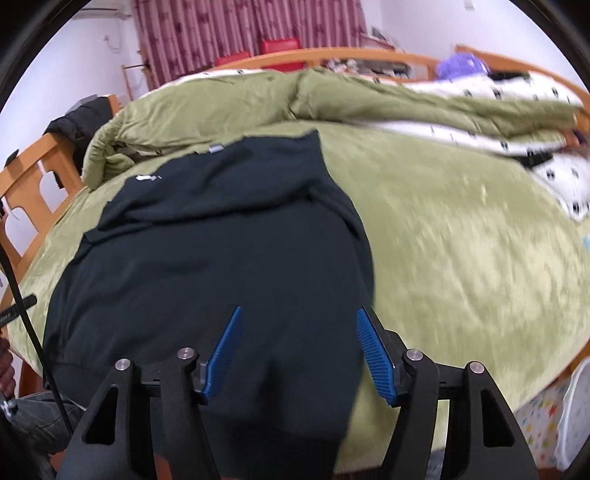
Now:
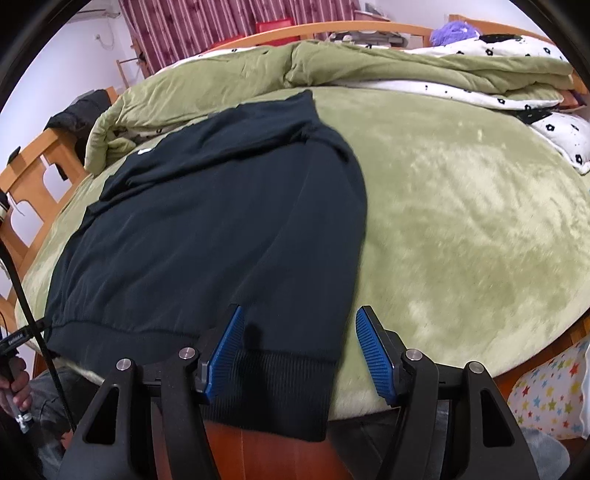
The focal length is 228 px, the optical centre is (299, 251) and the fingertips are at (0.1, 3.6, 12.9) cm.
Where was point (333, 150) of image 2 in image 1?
[342, 220]
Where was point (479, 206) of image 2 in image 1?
[477, 286]
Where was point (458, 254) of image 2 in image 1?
[451, 342]
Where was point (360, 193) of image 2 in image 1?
[368, 275]
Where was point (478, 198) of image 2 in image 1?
[476, 277]
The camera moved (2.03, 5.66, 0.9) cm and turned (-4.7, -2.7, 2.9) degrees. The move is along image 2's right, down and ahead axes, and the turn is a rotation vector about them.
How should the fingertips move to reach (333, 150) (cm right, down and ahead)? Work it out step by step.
Same point in image 1: (342, 220)
Lens distortion: too large to triangulate
Depth by eye: about 21.9 cm
Right of the camera: about 3.6 cm
Down from the camera: about -10.6 cm
From the fingertips = (right, down, depth) - fingertips = (3.6, -10.6, 21.9) - (0.1, 3.6, 12.9) = (3.5, -14.2, 9.0) cm
If I closed now, would that point be between the fingertips? no
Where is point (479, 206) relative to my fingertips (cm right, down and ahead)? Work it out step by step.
Same point in image 1: (477, 286)
Lens distortion: too large to triangulate
Depth by eye: about 16.6 cm
Right of the camera: about 17.4 cm
Down from the camera: about -4.4 cm
From the fingertips = (right, down, depth) - fingertips = (17.4, -4.4, 16.6) - (0.1, 3.6, 12.9) = (17.3, -8.0, 3.7) cm
If I closed now, would that point be between the fingertips? no
